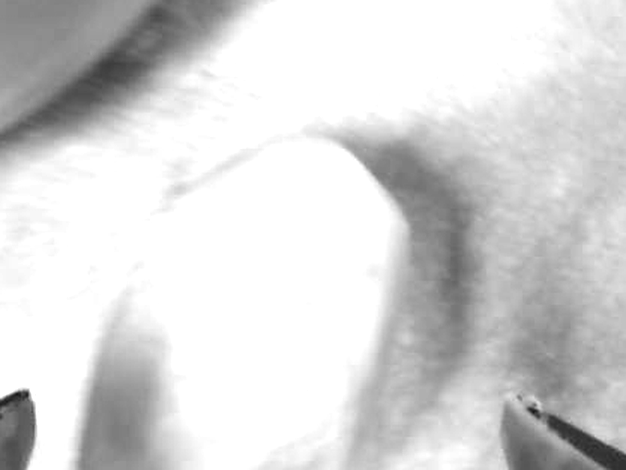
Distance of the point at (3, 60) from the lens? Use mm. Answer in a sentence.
It's about 136 millimeters away.
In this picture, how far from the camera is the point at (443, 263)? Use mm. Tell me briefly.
Around 160 millimeters.
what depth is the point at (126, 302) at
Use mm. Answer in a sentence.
I'd estimate 121 millimeters.
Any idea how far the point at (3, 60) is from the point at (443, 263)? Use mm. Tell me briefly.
Roughly 104 millimeters in a straight line.
